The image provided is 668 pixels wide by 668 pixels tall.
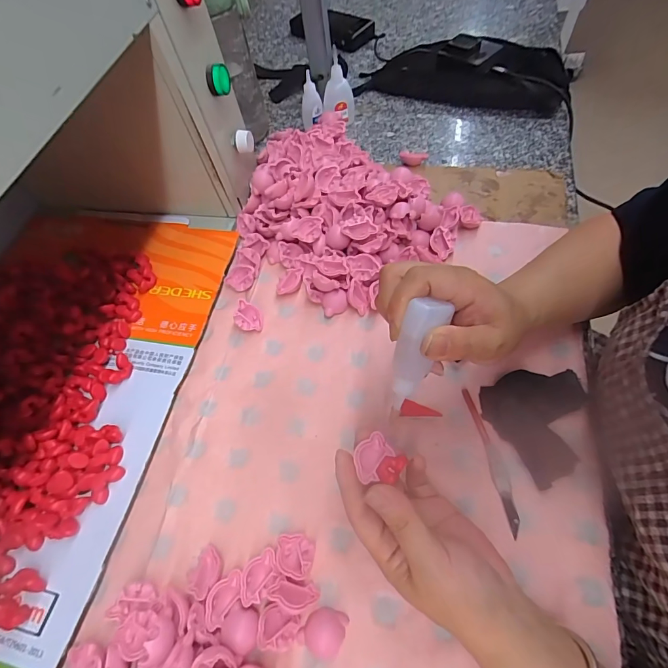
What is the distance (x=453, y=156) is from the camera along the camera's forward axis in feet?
1.718

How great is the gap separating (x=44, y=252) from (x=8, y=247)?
1.36 inches

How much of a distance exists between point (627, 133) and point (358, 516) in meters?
1.949

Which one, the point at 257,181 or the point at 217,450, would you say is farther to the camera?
the point at 257,181

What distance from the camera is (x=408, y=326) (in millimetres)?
227

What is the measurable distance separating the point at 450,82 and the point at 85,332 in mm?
600

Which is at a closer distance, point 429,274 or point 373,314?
point 429,274

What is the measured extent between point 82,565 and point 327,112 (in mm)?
581

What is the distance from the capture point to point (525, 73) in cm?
58.1

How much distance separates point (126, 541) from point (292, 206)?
357mm

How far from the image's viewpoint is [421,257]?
41.7 cm

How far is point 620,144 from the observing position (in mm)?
1552

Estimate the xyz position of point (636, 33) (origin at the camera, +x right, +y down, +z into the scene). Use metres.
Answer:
(1.077, -1.070, 1.383)

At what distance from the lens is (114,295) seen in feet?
1.400

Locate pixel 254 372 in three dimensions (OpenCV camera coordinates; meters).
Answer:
(-0.080, 0.039, 0.391)

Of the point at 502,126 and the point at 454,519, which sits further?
the point at 502,126

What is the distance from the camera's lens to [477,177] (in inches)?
19.42

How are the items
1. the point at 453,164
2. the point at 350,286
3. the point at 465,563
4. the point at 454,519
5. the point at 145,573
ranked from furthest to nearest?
the point at 453,164 > the point at 350,286 > the point at 145,573 > the point at 454,519 > the point at 465,563

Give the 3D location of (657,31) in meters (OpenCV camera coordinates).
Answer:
(1.147, -1.073, 1.374)

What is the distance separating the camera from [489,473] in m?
0.320

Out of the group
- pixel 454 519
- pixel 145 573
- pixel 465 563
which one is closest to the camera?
pixel 465 563

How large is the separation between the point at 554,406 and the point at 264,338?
0.917ft

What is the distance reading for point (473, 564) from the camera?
8.88 inches
